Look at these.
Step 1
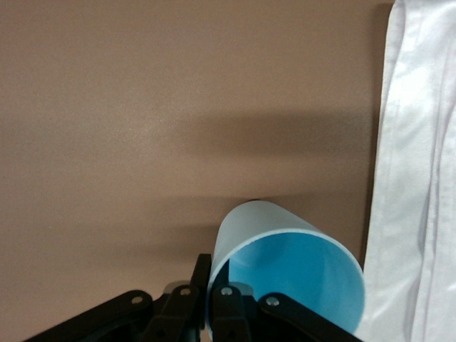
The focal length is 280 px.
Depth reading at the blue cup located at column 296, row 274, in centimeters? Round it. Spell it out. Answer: nineteen centimetres
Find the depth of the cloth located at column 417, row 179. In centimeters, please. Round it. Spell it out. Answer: twenty centimetres
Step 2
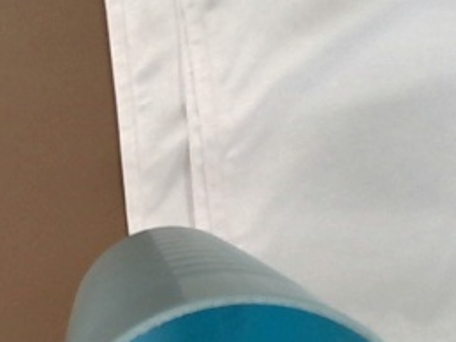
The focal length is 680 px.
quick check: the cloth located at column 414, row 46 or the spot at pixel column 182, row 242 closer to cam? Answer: the spot at pixel column 182, row 242
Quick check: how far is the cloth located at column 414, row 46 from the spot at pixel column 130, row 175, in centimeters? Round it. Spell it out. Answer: nineteen centimetres
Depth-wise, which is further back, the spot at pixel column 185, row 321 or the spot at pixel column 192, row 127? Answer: the spot at pixel column 192, row 127
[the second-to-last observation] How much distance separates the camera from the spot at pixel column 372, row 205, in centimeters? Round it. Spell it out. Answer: twenty centimetres
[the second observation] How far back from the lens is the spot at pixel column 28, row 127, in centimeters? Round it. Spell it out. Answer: forty-one centimetres
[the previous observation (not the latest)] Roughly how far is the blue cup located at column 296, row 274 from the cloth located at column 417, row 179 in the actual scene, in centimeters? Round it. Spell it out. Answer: eleven centimetres
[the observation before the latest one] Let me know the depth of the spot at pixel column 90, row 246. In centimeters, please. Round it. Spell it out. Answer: twenty-one centimetres
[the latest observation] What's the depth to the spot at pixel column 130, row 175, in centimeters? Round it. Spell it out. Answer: forty-two centimetres
